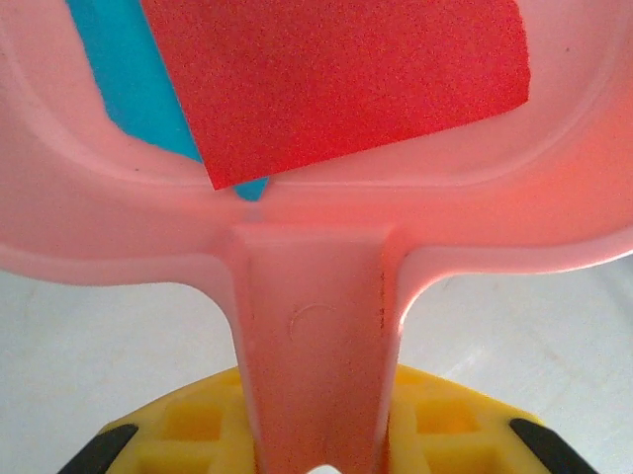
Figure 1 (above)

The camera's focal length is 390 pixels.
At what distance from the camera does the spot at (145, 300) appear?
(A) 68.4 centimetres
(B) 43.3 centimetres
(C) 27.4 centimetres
(C) 27.4 centimetres
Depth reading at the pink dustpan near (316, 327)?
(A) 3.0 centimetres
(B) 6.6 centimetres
(B) 6.6 centimetres
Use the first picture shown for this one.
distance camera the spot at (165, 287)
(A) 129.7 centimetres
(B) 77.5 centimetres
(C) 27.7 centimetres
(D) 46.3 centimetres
(C) 27.7 centimetres
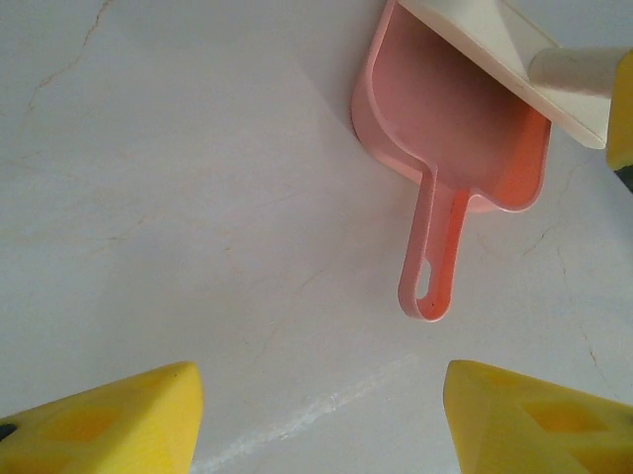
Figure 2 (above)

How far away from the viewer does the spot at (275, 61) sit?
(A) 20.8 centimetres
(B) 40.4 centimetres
(A) 20.8 centimetres
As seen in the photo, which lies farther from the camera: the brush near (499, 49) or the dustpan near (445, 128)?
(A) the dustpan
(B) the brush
(A) the dustpan
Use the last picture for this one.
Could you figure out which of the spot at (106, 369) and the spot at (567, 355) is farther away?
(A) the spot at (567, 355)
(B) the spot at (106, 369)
(A) the spot at (567, 355)
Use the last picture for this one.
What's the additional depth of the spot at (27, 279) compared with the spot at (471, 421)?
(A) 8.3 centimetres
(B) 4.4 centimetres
(A) 8.3 centimetres
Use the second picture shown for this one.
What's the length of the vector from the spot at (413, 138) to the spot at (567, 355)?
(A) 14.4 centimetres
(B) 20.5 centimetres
(B) 20.5 centimetres
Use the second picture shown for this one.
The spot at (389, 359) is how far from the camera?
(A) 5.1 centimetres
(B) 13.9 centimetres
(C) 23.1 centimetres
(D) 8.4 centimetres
(C) 23.1 centimetres
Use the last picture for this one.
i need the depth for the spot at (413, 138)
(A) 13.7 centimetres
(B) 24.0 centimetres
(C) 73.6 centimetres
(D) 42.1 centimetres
(B) 24.0 centimetres
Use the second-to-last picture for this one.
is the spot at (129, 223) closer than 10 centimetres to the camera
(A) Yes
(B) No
(A) Yes
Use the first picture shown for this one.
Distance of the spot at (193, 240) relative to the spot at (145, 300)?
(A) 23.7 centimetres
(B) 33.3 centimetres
(A) 23.7 centimetres
